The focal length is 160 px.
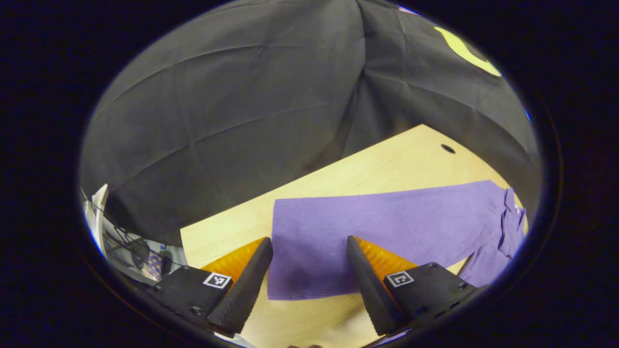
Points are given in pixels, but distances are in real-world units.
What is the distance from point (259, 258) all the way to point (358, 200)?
0.426 ft

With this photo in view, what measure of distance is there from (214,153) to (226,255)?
0.62 metres

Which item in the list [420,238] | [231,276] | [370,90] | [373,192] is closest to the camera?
[231,276]

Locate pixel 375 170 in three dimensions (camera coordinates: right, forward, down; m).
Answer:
(0.101, 0.221, -0.011)

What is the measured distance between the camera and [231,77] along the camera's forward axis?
42.0 cm

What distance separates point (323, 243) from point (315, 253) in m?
0.01

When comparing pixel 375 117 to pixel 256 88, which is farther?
pixel 375 117

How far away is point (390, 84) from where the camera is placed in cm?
60.2

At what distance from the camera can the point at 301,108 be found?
0.68m

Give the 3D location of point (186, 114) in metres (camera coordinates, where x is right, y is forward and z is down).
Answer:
(-0.467, 0.401, -0.270)

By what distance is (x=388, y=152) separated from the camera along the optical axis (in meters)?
0.26

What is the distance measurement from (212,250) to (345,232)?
0.477ft

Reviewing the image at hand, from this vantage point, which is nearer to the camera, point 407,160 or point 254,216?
point 254,216

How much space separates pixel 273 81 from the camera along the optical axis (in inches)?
20.64

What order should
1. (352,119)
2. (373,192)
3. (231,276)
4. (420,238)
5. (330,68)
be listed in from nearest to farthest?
1. (231,276)
2. (420,238)
3. (373,192)
4. (330,68)
5. (352,119)

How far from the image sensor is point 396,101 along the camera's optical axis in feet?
2.08

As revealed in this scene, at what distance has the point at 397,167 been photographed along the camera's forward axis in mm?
226

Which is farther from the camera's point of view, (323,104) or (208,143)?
(323,104)

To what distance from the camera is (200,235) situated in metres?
0.14

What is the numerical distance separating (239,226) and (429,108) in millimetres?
840

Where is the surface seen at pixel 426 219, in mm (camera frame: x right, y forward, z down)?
(147, 148, 61)

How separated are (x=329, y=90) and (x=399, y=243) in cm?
82.1

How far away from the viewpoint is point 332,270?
0.382 ft
